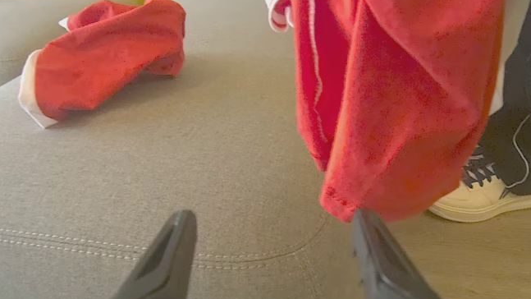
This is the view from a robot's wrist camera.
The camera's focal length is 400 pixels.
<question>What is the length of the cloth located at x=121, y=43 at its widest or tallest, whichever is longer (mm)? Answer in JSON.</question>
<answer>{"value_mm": 187}</answer>
